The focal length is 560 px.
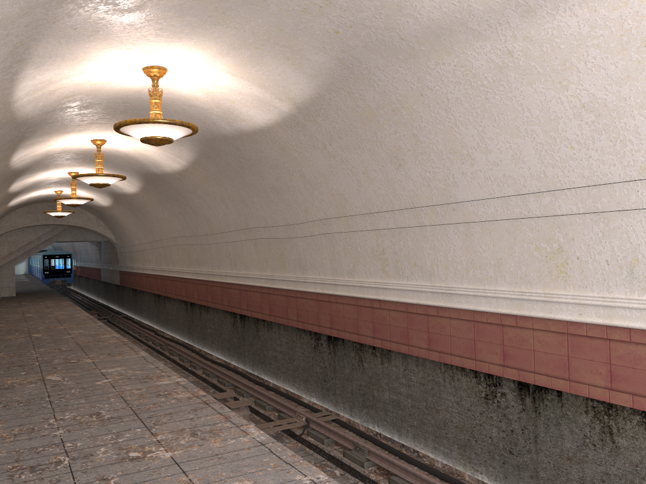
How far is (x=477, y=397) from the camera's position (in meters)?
6.38

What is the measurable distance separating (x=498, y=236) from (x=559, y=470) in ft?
7.77

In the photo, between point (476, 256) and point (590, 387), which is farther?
point (476, 256)

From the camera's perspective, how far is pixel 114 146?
11.8 metres

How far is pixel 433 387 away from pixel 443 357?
56 cm

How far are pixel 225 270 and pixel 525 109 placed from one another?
31.2ft

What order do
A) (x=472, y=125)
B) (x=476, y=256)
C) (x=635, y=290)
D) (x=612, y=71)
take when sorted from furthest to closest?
1. (x=476, y=256)
2. (x=472, y=125)
3. (x=635, y=290)
4. (x=612, y=71)

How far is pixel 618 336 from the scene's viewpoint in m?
4.78

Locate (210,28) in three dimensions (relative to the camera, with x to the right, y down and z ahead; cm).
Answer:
(-115, -218, 570)

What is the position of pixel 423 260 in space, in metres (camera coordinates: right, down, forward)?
(1.25, 0.23, 6.94)

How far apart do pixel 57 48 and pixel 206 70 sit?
6.39 feet

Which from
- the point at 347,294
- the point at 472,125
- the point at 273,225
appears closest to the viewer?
the point at 472,125

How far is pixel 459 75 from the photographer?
16.7 feet

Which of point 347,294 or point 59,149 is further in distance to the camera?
point 59,149

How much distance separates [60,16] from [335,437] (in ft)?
19.8

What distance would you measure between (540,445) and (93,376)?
5.93 meters

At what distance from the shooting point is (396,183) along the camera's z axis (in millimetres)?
6911

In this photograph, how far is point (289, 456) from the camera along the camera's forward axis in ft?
15.3

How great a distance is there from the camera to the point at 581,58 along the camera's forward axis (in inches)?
166

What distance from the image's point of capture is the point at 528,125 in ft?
16.3

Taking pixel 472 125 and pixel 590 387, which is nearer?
pixel 590 387

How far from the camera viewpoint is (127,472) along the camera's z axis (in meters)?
4.42

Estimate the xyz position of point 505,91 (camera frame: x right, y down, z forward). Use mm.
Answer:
(1595, -1324, 4904)
